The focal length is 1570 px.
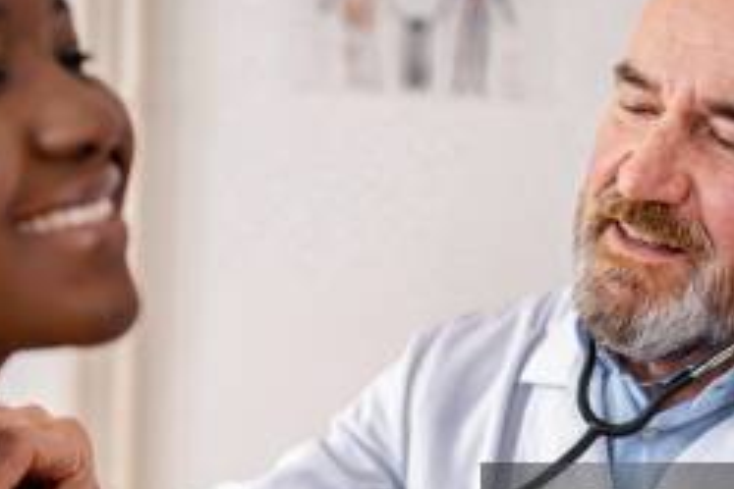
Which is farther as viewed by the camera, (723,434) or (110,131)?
(723,434)

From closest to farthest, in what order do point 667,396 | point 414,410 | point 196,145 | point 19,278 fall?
point 19,278 → point 667,396 → point 414,410 → point 196,145

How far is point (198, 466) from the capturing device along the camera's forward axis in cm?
252

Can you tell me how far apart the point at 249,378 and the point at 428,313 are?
1.05ft

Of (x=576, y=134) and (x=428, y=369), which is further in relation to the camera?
(x=576, y=134)

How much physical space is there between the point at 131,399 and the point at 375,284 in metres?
0.45

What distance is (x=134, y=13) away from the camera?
2.44 metres

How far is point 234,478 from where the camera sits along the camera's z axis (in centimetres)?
251

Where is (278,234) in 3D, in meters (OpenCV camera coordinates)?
(-0.14, -0.02, 2.55)

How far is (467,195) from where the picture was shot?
2.62m

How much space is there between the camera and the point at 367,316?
8.49ft

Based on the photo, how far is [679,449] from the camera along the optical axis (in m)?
1.32

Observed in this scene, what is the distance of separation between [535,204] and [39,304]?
2.05 m

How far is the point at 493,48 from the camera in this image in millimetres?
2645

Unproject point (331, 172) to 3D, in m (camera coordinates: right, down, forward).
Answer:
(-0.06, -0.12, 2.57)

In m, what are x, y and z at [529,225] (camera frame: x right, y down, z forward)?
(0.27, -0.03, 2.64)

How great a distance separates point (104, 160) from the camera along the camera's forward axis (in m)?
0.66

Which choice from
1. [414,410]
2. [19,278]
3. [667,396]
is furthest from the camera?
[414,410]

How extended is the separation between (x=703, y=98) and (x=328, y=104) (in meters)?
1.28

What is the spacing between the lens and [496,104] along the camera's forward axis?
2.64 meters

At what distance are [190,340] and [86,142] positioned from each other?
74.7 inches

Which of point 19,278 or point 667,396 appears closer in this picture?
point 19,278

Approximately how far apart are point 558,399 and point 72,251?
81 centimetres
